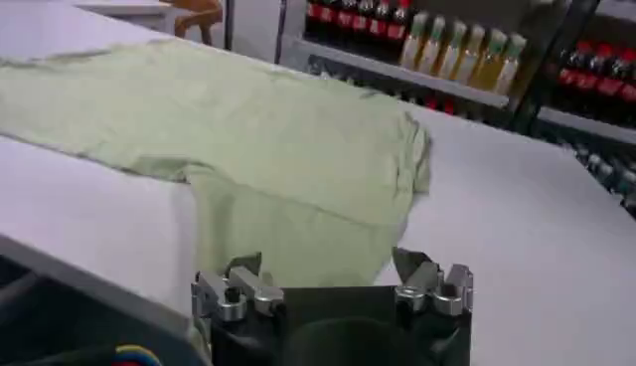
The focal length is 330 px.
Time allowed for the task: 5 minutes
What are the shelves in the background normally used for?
They are used for storing or displaying items.
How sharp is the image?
It is somewhat soft and blurry, especially in the background.
What's the camera's distance to the shirt seen at (249, 140)? No need to be exact.
I'd estimate 397 millimeters.
Need depth of the spot at pixel (360, 42) from the camera. No need to be exact.
Roughly 1342 millimeters.
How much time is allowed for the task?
5 minutes
From where this photo was taken, how far away is the spot at pixel (62, 243)? No need to be exact.
Looks like 225 millimeters.
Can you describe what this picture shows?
A light green garment lies on a white table in front of a robot gripper, with shelves of bottles in the background.
